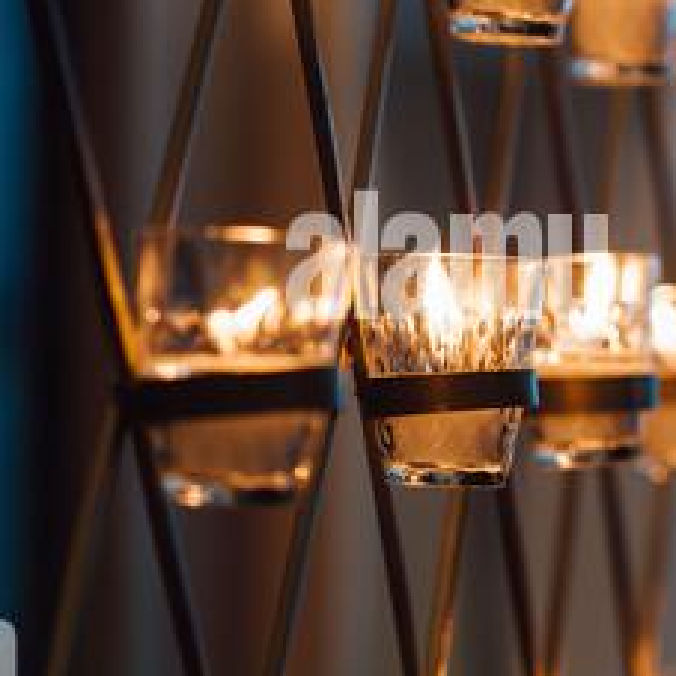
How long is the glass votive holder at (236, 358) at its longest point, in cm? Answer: 7 cm
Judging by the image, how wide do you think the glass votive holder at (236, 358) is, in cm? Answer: 5 cm
